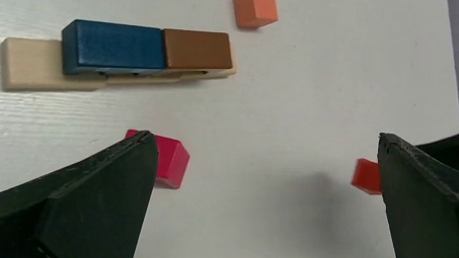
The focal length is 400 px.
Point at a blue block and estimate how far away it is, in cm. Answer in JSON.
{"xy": [108, 48], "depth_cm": 25.3}
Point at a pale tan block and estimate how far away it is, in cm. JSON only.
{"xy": [31, 62], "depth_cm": 24.7}
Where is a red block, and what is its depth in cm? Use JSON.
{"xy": [173, 156], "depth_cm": 29.2}
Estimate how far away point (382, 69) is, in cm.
58.4
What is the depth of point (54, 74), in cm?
25.5
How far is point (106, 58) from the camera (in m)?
0.251
